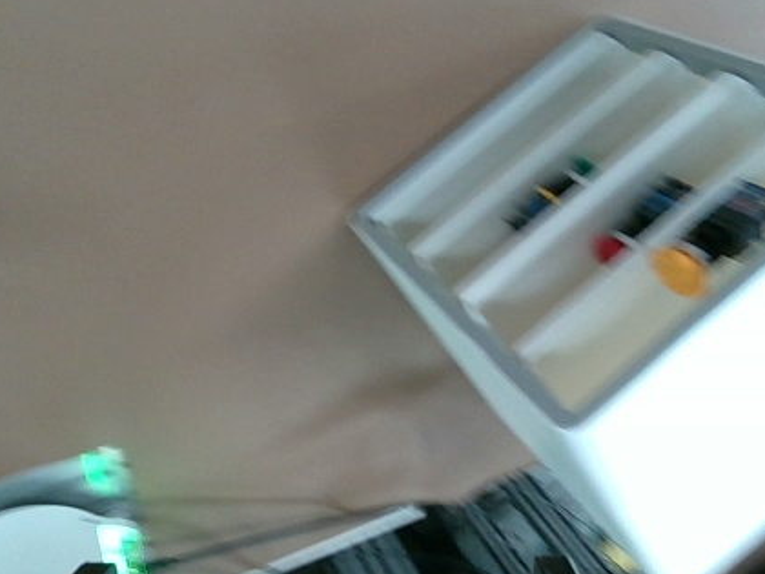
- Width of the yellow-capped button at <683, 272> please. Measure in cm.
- 3.1 cm
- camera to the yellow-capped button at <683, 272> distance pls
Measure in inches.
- 17.0 in
